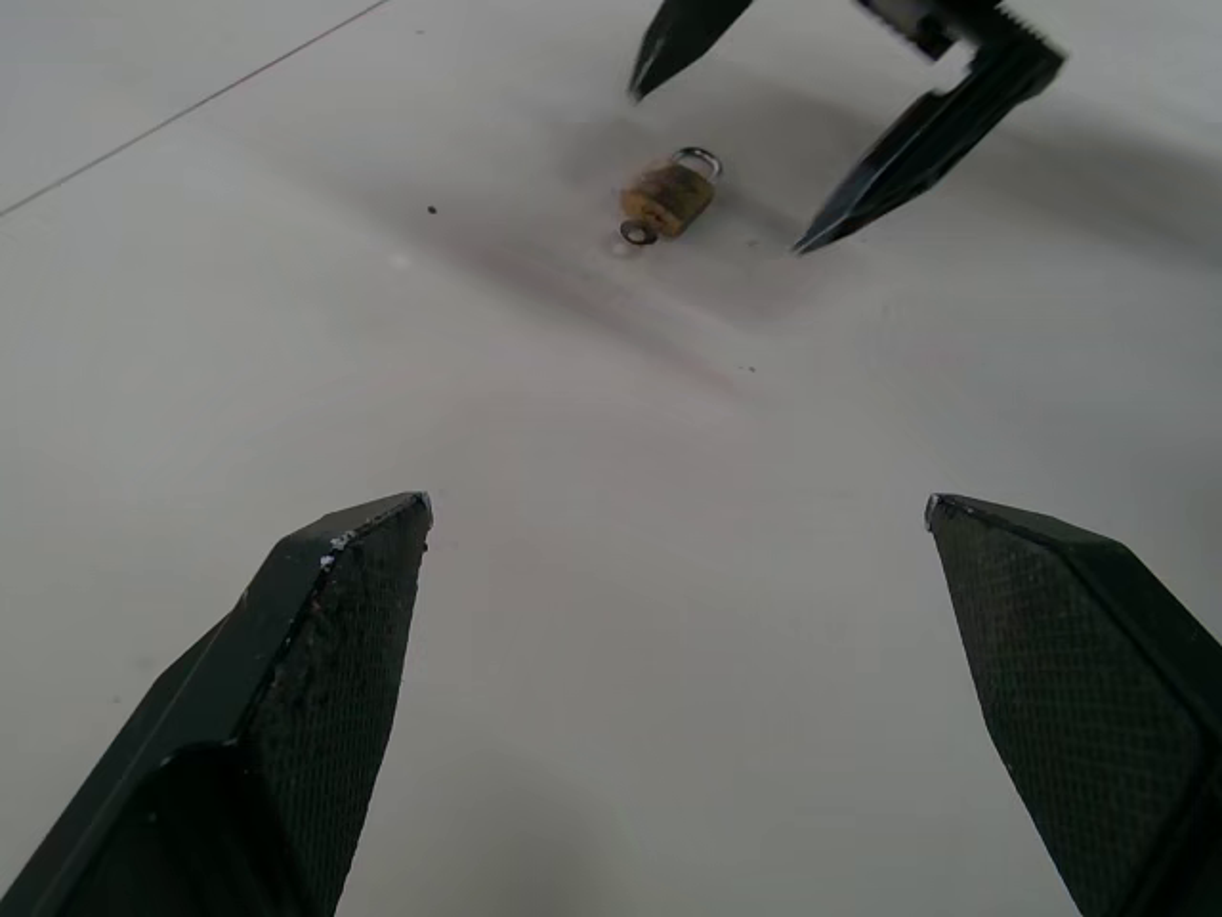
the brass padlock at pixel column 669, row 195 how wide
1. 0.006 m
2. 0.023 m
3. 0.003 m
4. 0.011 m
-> 2.
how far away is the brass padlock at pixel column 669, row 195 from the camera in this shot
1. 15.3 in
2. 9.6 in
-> 2.
